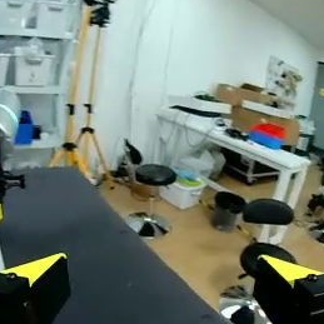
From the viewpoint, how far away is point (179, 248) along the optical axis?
1.852 meters

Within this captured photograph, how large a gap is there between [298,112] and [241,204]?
3.592 metres

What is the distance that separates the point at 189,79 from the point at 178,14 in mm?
799

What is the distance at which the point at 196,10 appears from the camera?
2.772m

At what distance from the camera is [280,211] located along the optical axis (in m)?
1.290

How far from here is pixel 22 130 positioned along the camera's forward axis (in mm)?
1696

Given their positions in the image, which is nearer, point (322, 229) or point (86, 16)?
point (86, 16)

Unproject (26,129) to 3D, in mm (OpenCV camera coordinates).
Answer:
(-973, -239, 1717)

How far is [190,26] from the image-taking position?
2804 millimetres

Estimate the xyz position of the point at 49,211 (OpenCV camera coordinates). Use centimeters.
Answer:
(-28.1, 12.3, 60.7)

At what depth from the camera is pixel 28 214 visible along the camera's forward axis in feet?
1.886

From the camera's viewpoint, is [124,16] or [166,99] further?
[166,99]

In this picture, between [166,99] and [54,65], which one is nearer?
[54,65]

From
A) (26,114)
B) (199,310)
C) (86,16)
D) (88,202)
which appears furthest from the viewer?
(26,114)

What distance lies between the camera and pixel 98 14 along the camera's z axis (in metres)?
1.797

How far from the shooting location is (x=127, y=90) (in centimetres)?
264.5

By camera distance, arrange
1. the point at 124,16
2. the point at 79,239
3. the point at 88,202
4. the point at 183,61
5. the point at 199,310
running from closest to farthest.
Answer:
the point at 199,310 → the point at 79,239 → the point at 88,202 → the point at 124,16 → the point at 183,61

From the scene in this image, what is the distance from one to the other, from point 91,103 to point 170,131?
113.1 cm

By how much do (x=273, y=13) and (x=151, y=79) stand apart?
2.457 meters

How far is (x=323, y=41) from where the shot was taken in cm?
389.9

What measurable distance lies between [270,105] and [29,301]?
3.642m

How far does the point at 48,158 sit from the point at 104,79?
0.942 metres

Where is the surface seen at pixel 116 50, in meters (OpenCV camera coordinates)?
(-0.447, -1.106, 2.432)
